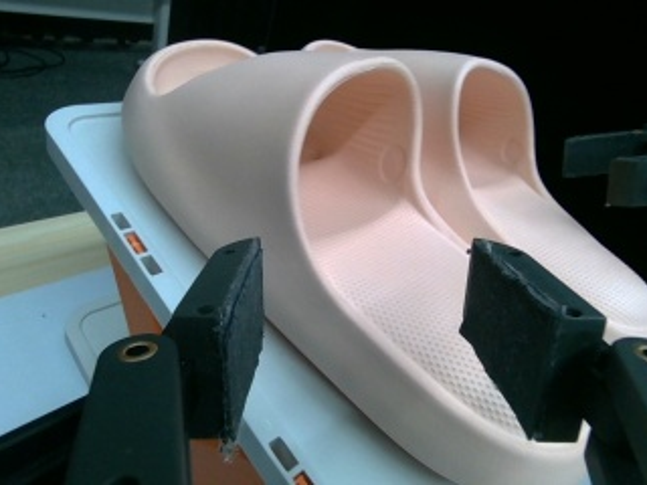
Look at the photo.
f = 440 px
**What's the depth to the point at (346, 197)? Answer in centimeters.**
Somewhere near 20.5cm.

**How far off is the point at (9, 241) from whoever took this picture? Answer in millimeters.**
Approximately 380mm.

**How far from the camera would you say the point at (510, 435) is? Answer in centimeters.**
12.6cm, roughly.

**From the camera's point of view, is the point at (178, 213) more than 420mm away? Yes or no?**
No

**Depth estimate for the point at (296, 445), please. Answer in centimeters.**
I'd say 13.3cm.

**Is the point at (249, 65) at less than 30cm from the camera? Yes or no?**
Yes

